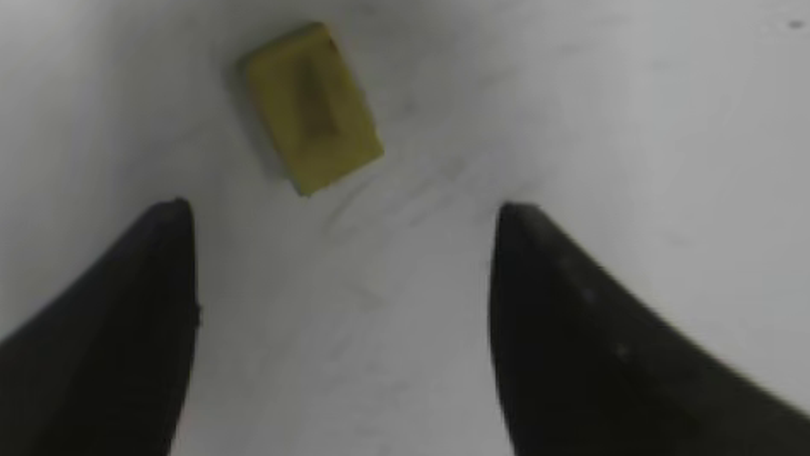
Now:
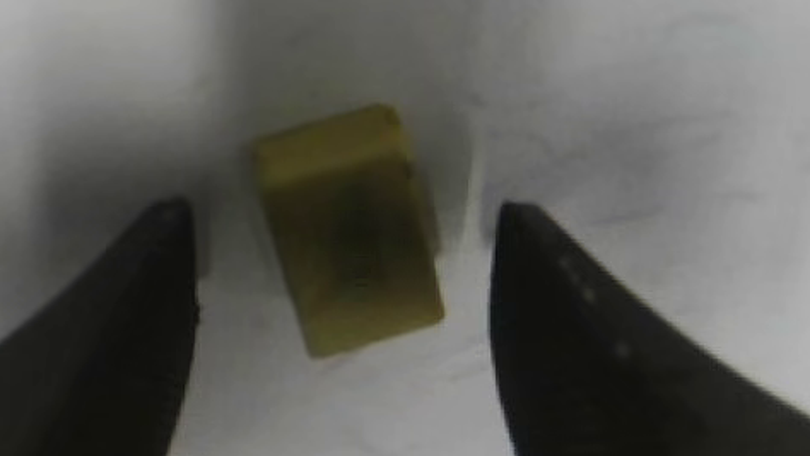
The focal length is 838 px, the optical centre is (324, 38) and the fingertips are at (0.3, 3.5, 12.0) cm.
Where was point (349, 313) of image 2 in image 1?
[319, 158]
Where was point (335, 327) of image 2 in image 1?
[312, 169]
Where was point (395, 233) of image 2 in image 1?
[337, 92]
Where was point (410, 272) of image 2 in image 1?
[353, 121]
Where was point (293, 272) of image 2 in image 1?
[275, 134]
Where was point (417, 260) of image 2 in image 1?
[356, 111]
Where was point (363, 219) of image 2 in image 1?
[313, 85]
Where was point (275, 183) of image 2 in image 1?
[254, 74]
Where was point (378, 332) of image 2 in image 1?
[342, 168]
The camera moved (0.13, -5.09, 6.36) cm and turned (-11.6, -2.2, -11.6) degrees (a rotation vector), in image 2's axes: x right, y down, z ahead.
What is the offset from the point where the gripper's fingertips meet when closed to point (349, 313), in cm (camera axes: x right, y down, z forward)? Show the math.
In image 1: (319, 158)
Lens distortion: small
Without the rotation = (319, 158) rotated by (11.6, 2.2, 11.6) degrees = (344, -12)
Shift in y = -12 - 313 = -325 px
Pixels from centre = -12 - 38 = -50 px
Depth = (focal length * move down - pixels from centre * move ahead) / shift = (838 * (-5.09) - (-50) * 6.36) / (-325) = (-4265.42 - (-318)) / (-325) = -3947.42 / (-325) = 12.1 cm
Right of the camera = (x - centre x) * depth / focal length = (349 - 324) * 12.1 / 838 = 0.4 cm
Down from the camera = (y - centre y) * depth / focal length = (313 - 38) * 12.1 / 838 = 4.0 cm
From the fingertips = (right, down, depth) - fingertips = (0.4, 4.0, 12.1) - (0.3, 3.5, 12.0) = (0.1, 0.5, 0.1) cm
If I closed now, would that point be between the fingertips? yes
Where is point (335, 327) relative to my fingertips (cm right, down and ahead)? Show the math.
In image 1: (312, 169)
Lens distortion: small
Without the rotation = (312, 169) rotated by (11.6, 2.2, 11.6) degrees = (335, -2)
Shift in y = -2 - 327 = -329 px
Pixels from centre = -2 - 38 = -40 px
Depth = (focal length * move down - pixels from centre * move ahead) / shift = (838 * (-5.09) - (-40) * 6.36) / (-329) = (-4265.42 - (-254.4)) / (-329) = -4011.02 / (-329) = 12.2 cm
Right of the camera = (x - centre x) * depth / focal length = (335 - 324) * 12.2 / 838 = 0.2 cm
Down from the camera = (y - centre y) * depth / focal length = (327 - 38) * 12.2 / 838 = 4.2 cm
From the fingertips = (right, down, depth) - fingertips = (0.2, 4.2, 12.2) - (0.3, 3.5, 12.0) = (-0.1, 0.7, 0.2) cm
If I closed now, would that point be between the fingertips? yes
